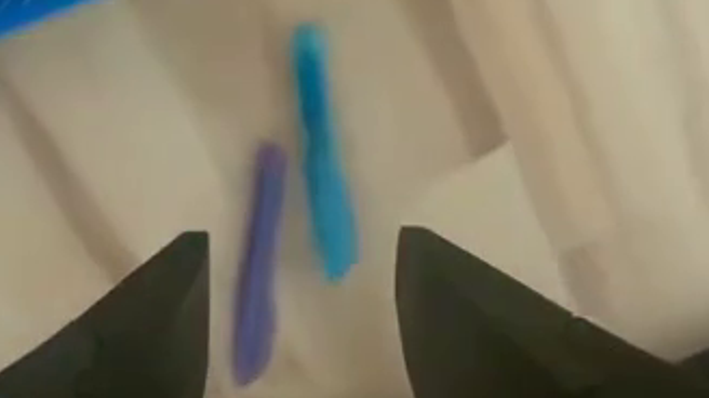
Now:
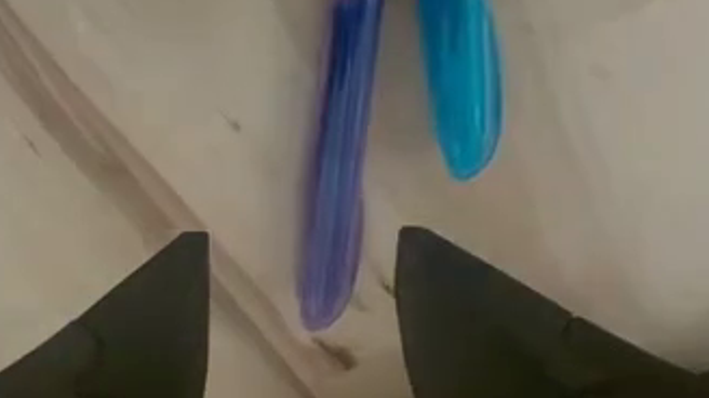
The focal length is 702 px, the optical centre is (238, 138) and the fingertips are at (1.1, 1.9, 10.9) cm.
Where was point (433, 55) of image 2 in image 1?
[314, 202]
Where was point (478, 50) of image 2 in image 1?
[339, 201]
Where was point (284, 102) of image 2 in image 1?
[227, 228]
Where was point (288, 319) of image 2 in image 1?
[223, 384]
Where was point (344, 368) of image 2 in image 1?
out of view
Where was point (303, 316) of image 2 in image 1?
[234, 379]
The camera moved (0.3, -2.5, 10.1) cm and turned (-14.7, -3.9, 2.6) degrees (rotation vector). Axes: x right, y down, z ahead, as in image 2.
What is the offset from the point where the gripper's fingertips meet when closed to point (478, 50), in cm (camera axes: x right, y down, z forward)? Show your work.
In image 1: (339, 201)
Lens distortion: small
With the camera's turn undone = (339, 201) rotated by (14.7, 3.9, -2.6) degrees = (389, 13)
Disparity in x = 389 - 478 = -89 px
Pixels from centre = 389 - 238 = 151 px
Depth = (focal length · move right - pixels from centre · move ahead) / disparity = (702 · 0.3 - 151 · 10.1) / (-89) = (210.6 - 1525.1) / (-89) = -1314.5 / (-89) = 14.8 cm
Right of the camera = (x - centre x) · depth / focal length = (478 - 238) · 14.8 / 702 = 5.1 cm
Down from the camera = (y - centre y) · depth / focal length = (50 - 138) · 14.8 / 702 = -1.9 cm
From the fingertips = (right, down, depth) - fingertips = (5.1, -1.9, 14.8) - (1.1, 1.9, 10.9) = (4.0, -3.8, 3.9) cm
Is that point where the fingertips would close? no
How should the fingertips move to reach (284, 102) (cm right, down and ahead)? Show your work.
In image 1: (227, 228)
Lens distortion: small
With the camera's turn undone = (227, 228) rotated by (14.7, 3.9, -2.6) degrees = (275, 46)
Disparity in y = 46 - 102 = -56 px
Pixels from centre = 46 - 138 = -92 px
Depth = (focal length · move down - pixels from centre · move ahead) / disparity = (702 · (-2.5) - (-92) · 10.1) / (-56) = (-1755 - (-929.2)) / (-56) = -825.8 / (-56) = 14.7 cm
Right of the camera = (x - centre x) · depth / focal length = (284 - 238) · 14.7 / 702 = 1.0 cm
Down from the camera = (y - centre y) · depth / focal length = (102 - 138) · 14.7 / 702 = -0.8 cm
From the fingertips = (right, down, depth) - fingertips = (1.0, -0.8, 14.7) - (1.1, 1.9, 10.9) = (-0.1, -2.7, 3.8) cm
Is that point where the fingertips would close? no
